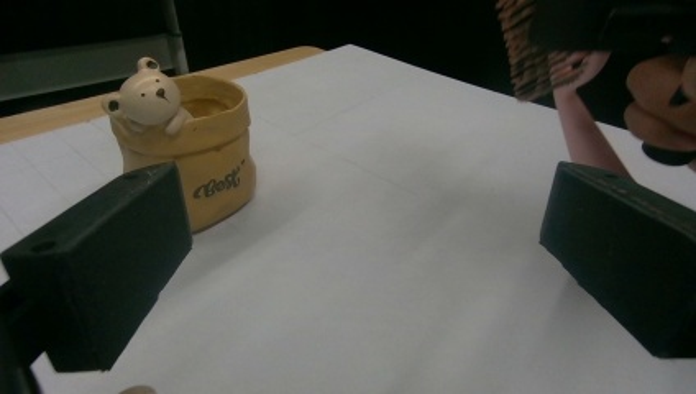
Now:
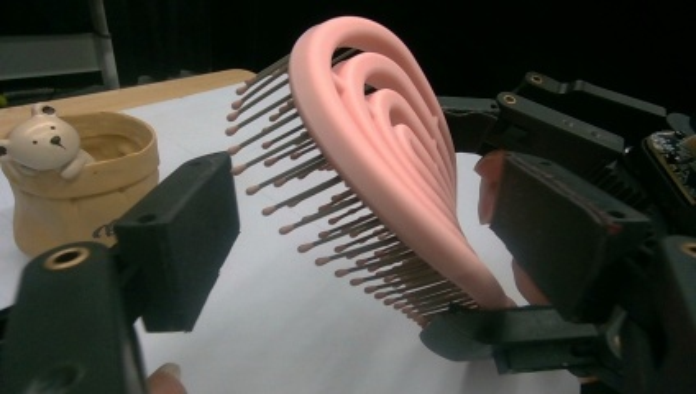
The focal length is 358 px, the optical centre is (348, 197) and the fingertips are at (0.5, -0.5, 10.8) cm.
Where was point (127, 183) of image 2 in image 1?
[222, 141]
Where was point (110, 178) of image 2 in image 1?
[208, 135]
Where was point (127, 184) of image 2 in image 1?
[222, 143]
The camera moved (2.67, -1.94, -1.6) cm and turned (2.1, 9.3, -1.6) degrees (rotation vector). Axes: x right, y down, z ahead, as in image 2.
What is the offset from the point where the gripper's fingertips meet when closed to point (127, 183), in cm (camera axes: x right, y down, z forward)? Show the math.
Same point in image 1: (222, 141)
Lens distortion: small
With the camera's turn undone = (222, 141) rotated by (-2.1, -9.3, 1.6) degrees = (155, 146)
Parallax in y = 146 - 183 = -37 px
Pixels from centre = 146 - 197 = -51 px
Depth = (focal length * move down - pixels from centre * move ahead) / parallax = (358 * (-1.94) - (-51) * (-1.6)) / (-37) = (-694.52 - 81.6) / (-37) = -776.12 / (-37) = 21.0 cm
Right of the camera ~ -13.1 cm
Down from the camera ~ -0.9 cm
Offset = (right, down, depth) - fingertips = (-13.1, -0.9, 21.0) - (0.5, -0.5, 10.8) = (-13.6, -0.4, 10.2) cm
Between the fingers? no
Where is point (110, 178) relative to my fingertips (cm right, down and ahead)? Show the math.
Same point in image 1: (208, 135)
Lens distortion: small
With the camera's turn undone = (208, 135) rotated by (-2.1, -9.3, 1.6) degrees = (139, 139)
Parallax in y = 139 - 178 = -39 px
Pixels from centre = 139 - 197 = -58 px
Depth = (focal length * move down - pixels from centre * move ahead) / parallax = (358 * (-1.94) - (-58) * (-1.6)) / (-39) = (-694.52 - 92.8) / (-39) = -787.32 / (-39) = 20.2 cm
Right of the camera ~ -13.6 cm
Down from the camera ~ -1.1 cm
Offset = (right, down, depth) - fingertips = (-13.6, -1.1, 20.2) - (0.5, -0.5, 10.8) = (-14.1, -0.6, 9.4) cm
Between the fingers? no
